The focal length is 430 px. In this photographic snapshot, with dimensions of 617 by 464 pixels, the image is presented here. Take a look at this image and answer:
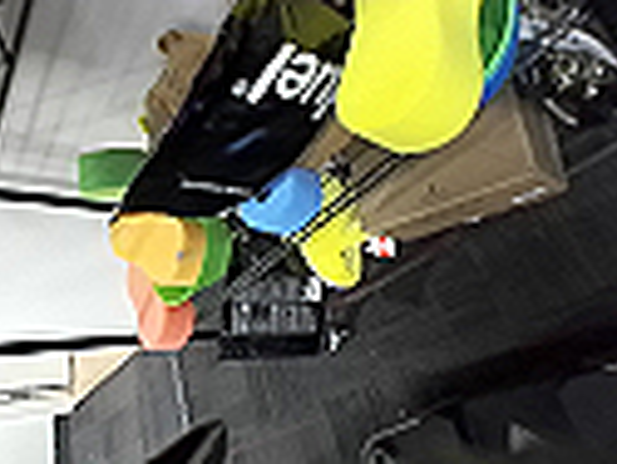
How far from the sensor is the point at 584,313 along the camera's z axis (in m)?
0.88

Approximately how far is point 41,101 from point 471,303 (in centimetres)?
94.6

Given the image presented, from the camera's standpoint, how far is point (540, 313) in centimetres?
93.3

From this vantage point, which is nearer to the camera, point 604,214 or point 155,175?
point 155,175

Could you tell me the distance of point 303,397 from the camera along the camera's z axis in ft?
4.58

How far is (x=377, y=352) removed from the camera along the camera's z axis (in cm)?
120.9

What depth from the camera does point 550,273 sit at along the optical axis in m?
0.93

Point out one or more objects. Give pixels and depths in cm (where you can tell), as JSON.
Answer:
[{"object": "brown cardboard box", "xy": [486, 175]}, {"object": "dark grey carpet floor", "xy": [486, 308], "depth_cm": 101.5}]

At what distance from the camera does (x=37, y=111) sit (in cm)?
53.4

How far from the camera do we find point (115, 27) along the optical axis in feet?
1.62

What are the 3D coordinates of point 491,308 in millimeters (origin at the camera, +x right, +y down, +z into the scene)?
(421, 177, 1005)

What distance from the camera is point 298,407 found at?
4.608ft

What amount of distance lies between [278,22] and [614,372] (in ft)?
2.10

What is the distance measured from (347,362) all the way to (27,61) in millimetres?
1080

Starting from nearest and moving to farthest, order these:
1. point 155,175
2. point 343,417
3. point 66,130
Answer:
point 155,175, point 66,130, point 343,417

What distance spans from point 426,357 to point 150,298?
70.2 centimetres

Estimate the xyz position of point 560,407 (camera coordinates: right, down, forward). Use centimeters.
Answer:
(39.8, 27.8, 68.8)

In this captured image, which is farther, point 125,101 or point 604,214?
point 604,214
